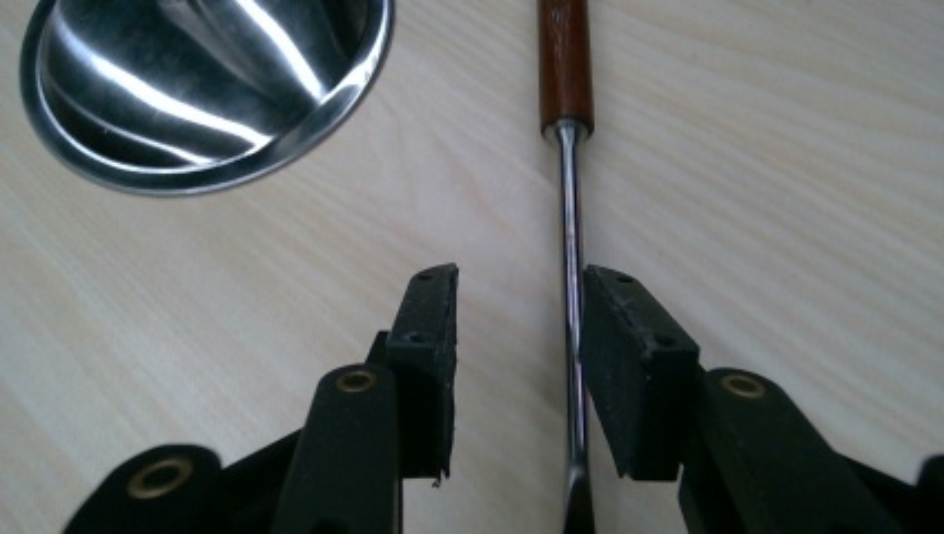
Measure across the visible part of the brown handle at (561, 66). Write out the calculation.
Real span ≈ 1.6 cm
Edges: (539, 67), (588, 65)
Span in the image = √((588 - 539)² + (67 - 65)²) = 49 px
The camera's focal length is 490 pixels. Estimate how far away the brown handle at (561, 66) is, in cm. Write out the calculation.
Distance = focal length · real span / span in the image = 490 · 1.6 / 49 = 16.0 cm
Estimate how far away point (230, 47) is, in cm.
18.1
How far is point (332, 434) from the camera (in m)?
0.058
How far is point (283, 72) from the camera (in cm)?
17.9
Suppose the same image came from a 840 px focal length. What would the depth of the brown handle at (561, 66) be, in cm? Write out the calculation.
Distance = focal length · real span / span in the image = 840 · 1.6 / 49 = 27.4 cm
